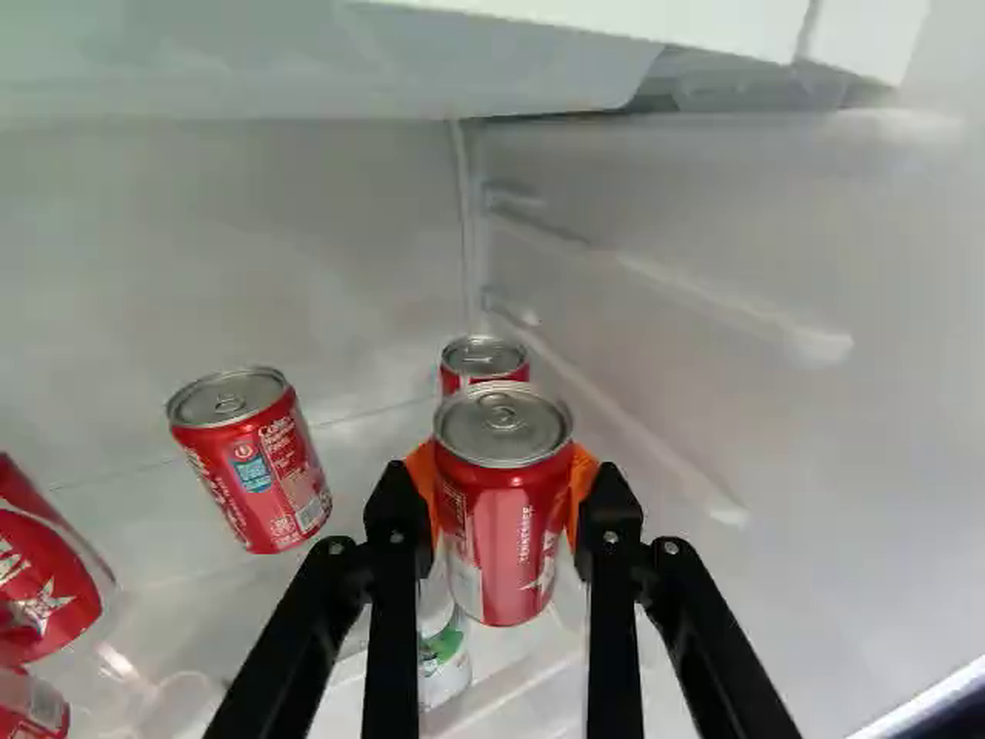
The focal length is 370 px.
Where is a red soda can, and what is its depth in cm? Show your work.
Position in the image: (473, 361)
Edge pixels: (441, 368), (527, 353)
Apparent span = sqrt((527 - 441)^2 + (368 - 353)^2) = 87 px
Actual span: about 5.5 cm
Distance from the camera = focal length * actual span / apparent span = 370 * 5.5 / 87 = 23.4 cm
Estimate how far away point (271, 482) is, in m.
0.201
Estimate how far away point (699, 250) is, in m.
0.152
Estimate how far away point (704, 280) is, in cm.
15.3
